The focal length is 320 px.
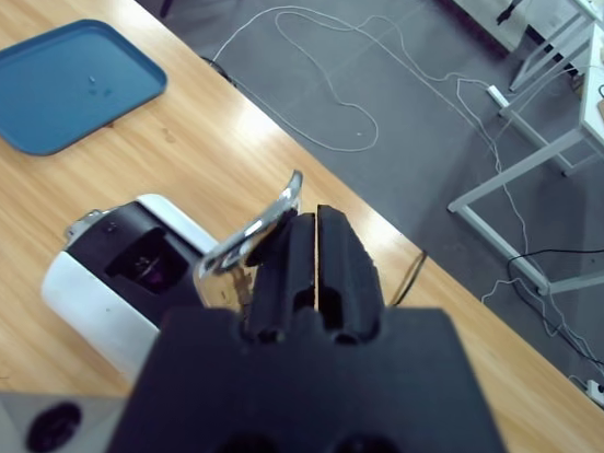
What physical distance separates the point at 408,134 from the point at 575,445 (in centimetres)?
171.7

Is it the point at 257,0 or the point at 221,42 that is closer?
the point at 221,42

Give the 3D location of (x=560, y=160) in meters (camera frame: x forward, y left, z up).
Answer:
(2.459, -1.984, 0.508)

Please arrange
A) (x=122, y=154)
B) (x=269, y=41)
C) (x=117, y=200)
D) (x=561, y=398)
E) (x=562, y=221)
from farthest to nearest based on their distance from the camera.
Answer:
(x=562, y=221) → (x=269, y=41) → (x=561, y=398) → (x=122, y=154) → (x=117, y=200)

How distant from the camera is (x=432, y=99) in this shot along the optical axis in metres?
2.231

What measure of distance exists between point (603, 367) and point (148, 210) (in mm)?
2455

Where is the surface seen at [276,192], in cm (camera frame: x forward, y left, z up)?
(52.0, 4.1, 5.5)

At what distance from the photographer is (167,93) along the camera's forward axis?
521mm

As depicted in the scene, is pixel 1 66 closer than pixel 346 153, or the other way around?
pixel 1 66

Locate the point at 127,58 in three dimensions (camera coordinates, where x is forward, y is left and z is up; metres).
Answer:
(0.516, 0.275, 0.264)

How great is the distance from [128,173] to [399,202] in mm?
1447

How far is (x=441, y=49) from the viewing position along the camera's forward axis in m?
2.593

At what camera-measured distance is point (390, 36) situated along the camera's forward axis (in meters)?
2.382

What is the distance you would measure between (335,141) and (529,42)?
318.0 cm

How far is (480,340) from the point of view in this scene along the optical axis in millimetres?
545

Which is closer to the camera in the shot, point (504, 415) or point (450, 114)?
point (504, 415)

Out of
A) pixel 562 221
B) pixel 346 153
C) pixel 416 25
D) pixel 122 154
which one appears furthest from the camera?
pixel 416 25

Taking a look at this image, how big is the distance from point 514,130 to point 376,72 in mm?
1232

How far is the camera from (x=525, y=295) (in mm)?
1728

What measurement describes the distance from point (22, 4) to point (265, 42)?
152.8 centimetres

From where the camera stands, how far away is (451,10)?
9.847 ft

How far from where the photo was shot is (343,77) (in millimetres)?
1961

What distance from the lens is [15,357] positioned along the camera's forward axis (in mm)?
317
